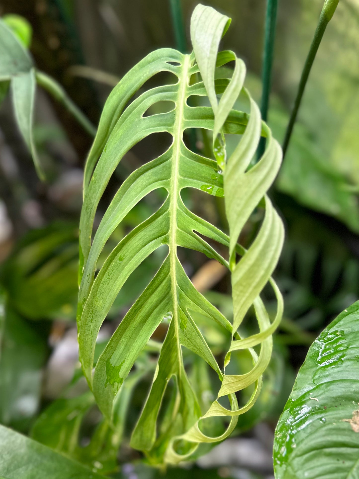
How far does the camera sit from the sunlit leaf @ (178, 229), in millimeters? 320 millimeters
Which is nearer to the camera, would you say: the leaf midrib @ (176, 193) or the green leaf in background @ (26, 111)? the leaf midrib
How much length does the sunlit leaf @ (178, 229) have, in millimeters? 313 millimeters
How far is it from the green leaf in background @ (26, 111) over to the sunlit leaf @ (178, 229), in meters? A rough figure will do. 0.22 meters
